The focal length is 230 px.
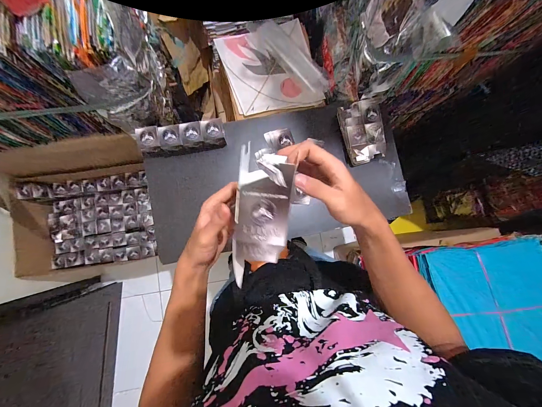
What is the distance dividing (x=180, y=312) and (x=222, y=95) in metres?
1.022

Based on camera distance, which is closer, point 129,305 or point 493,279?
point 493,279

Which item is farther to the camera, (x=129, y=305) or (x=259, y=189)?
(x=129, y=305)

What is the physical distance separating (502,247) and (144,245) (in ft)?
4.263

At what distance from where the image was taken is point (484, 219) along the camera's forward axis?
1148 mm

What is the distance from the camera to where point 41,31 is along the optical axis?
1.326 feet

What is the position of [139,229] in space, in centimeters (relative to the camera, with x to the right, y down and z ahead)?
(-58.5, 11.5, 104.4)

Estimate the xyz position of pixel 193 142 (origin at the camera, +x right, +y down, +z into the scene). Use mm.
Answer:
(-222, -174, 669)

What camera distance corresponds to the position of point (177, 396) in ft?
0.989

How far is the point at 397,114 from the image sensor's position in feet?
3.231

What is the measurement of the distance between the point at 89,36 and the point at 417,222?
5.703 ft

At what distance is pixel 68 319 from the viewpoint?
115.5cm

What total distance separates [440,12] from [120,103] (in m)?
0.731

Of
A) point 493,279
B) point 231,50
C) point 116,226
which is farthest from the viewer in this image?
point 116,226

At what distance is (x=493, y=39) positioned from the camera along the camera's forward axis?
0.638 meters

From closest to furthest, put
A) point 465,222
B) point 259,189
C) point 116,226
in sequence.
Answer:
point 259,189, point 116,226, point 465,222

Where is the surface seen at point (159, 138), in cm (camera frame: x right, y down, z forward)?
(-31.1, -18.0, 65.3)

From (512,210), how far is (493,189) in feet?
0.380

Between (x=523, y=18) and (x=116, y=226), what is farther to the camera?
(x=116, y=226)

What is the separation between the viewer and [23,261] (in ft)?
3.171

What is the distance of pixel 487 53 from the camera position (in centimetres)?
69.1

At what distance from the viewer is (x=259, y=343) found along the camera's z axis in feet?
0.881

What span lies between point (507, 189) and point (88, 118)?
156.6 centimetres
